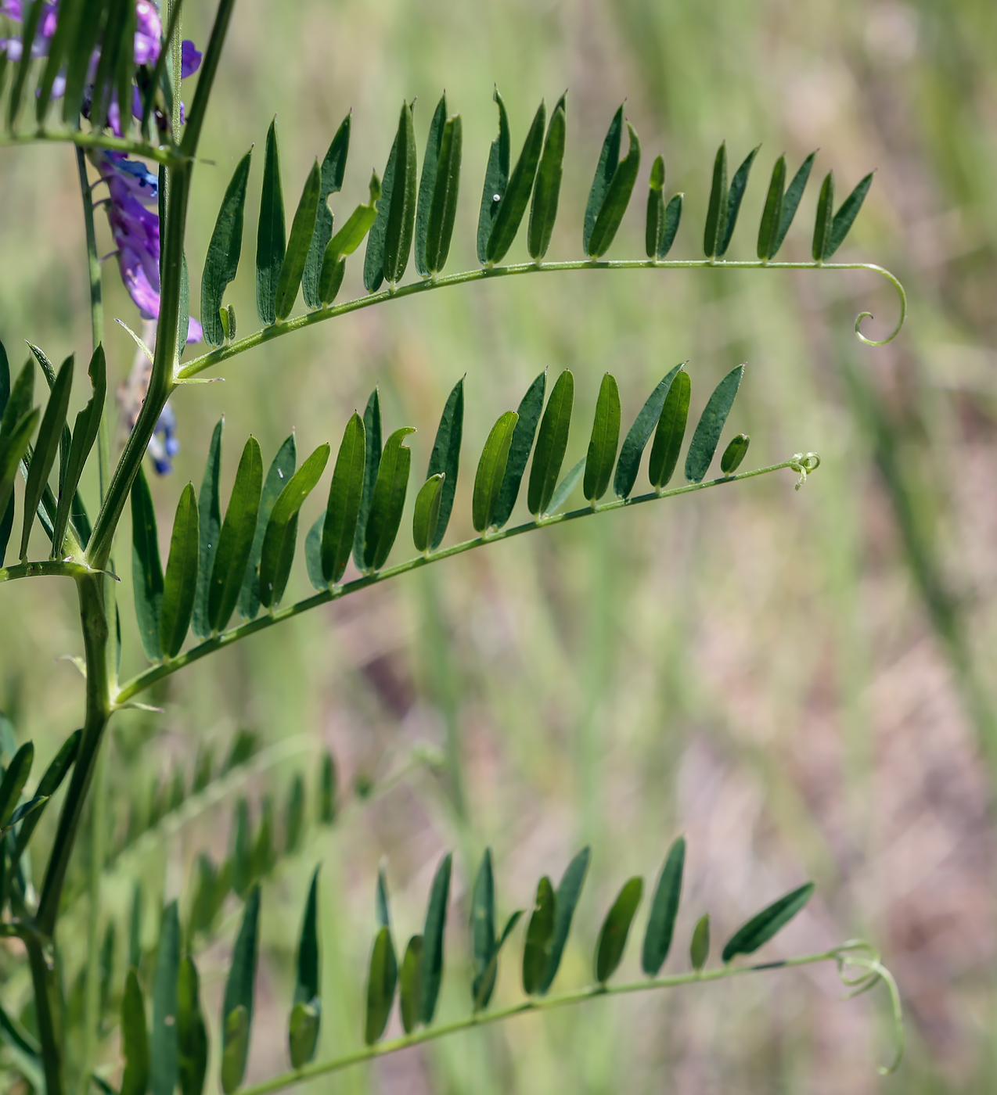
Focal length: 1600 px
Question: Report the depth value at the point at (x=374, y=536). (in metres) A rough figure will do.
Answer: 0.17 metres

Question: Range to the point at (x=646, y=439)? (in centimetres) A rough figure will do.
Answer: 17 centimetres

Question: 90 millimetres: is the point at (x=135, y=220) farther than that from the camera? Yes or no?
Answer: yes

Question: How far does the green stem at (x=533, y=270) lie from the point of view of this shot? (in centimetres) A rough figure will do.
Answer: 16 centimetres

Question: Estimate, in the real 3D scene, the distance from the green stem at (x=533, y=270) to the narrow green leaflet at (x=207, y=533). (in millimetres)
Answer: 45 millimetres

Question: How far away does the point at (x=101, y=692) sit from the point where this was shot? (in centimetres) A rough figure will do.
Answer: 15 centimetres

